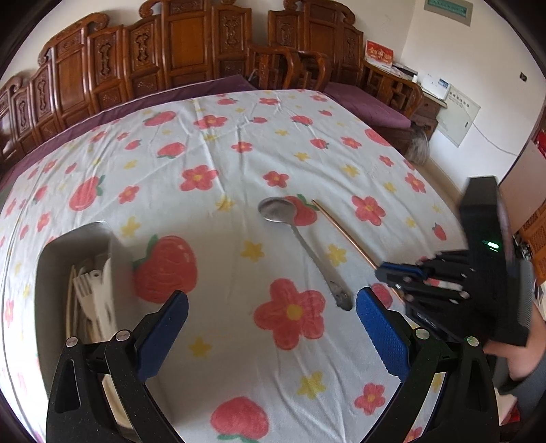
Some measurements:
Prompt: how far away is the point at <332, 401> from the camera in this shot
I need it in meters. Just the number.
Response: 0.139

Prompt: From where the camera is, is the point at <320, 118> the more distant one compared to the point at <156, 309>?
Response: Yes.

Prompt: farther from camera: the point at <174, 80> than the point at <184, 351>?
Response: Yes.

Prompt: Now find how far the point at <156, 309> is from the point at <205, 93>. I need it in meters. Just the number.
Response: 0.896

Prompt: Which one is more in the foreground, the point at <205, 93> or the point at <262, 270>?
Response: point at <262, 270>

